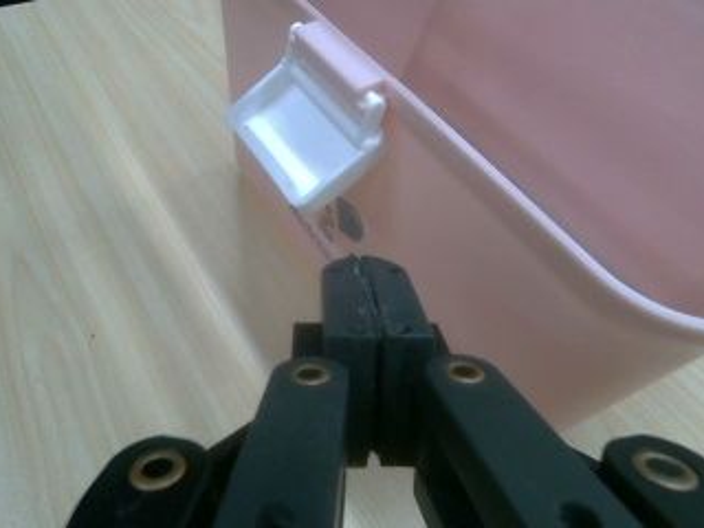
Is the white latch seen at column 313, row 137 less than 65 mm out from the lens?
No.
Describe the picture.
A black gripper points toward an open pink plastic bin with a white latch, resting on a light wood-grain surface.
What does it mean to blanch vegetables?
Boil briefly, then chill in ice water.
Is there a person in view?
No, there isn't.
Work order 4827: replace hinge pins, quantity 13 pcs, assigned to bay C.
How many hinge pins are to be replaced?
13 pcs
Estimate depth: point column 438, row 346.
The distance from the camera to point column 438, row 346 is 81 mm.
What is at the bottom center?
It is a black robot gripper with its jaws closed.
